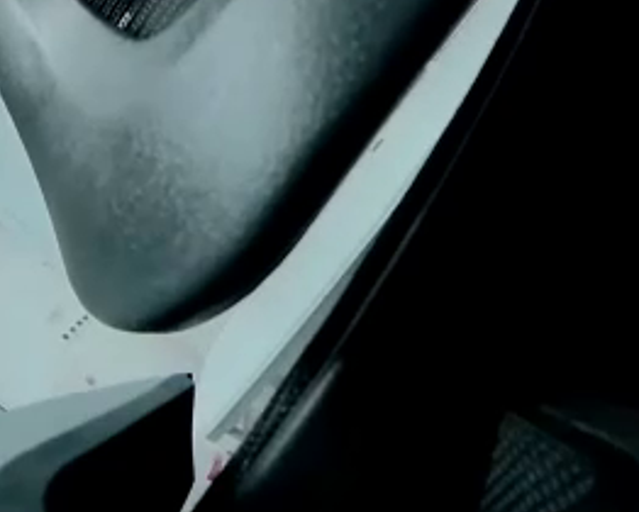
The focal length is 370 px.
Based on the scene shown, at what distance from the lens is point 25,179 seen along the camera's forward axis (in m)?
1.325

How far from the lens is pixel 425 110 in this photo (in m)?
1.147

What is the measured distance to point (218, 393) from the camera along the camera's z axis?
3.561ft

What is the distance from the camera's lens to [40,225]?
1.380m
